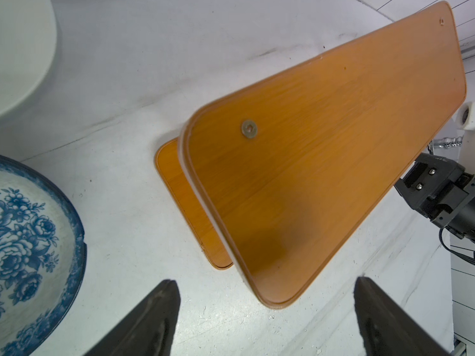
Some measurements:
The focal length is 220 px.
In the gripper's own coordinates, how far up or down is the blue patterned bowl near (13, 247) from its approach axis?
down: 27mm
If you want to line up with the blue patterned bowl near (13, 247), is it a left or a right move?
left
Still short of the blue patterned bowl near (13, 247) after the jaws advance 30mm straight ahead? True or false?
true
